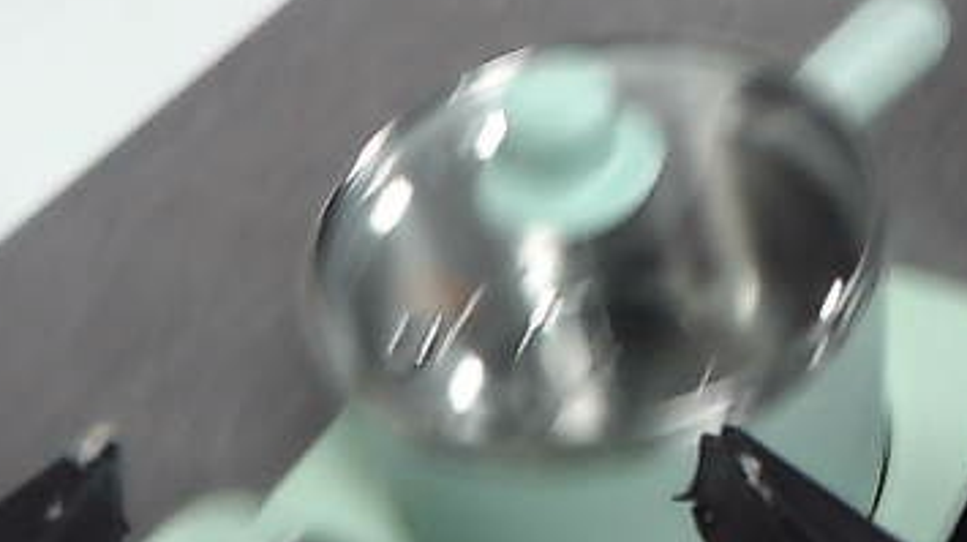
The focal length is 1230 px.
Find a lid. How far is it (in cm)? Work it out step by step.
Pixel: (606, 186)
Edges: (312, 259), (875, 237)
Apparent span = sqrt((875 - 312)^2 + (259 - 237)^2) = 563 px
Actual span: about 15.3 cm
Distance = focal length * actual span / apparent span = 1230 * 15.3 / 563 = 33.4 cm
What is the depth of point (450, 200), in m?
0.375
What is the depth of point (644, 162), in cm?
32.5
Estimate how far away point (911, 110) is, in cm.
55.9
